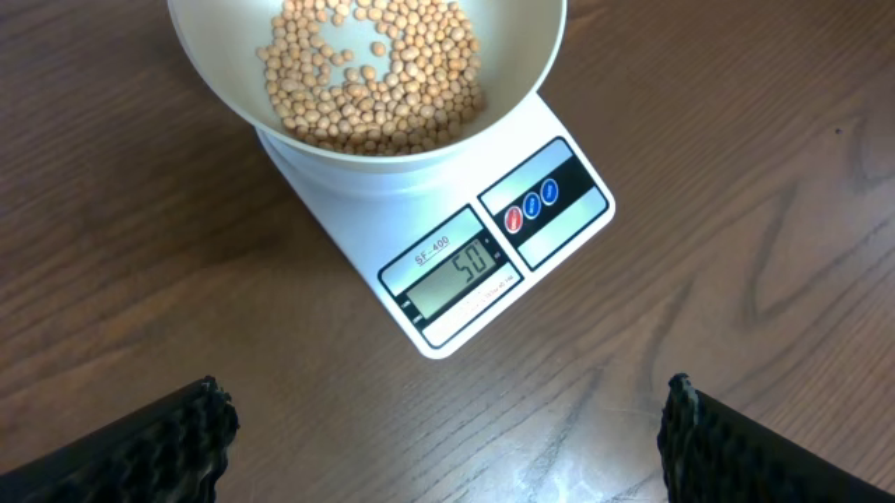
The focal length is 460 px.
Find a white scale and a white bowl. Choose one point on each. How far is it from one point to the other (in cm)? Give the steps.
White scale: pixel (452, 232), depth ≈ 26.0 cm
White bowl: pixel (221, 27), depth ≈ 20.6 cm
Difference across the image ≈ 14.0 cm
Depth difference = 26.0 − 20.6 = 5.4 cm
Total distance = √(difference across the image² + depth difference²) = √(14.0² + 5.4²) = 15.0 cm
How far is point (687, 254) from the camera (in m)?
0.30
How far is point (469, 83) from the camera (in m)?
0.25
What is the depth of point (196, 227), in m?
0.26
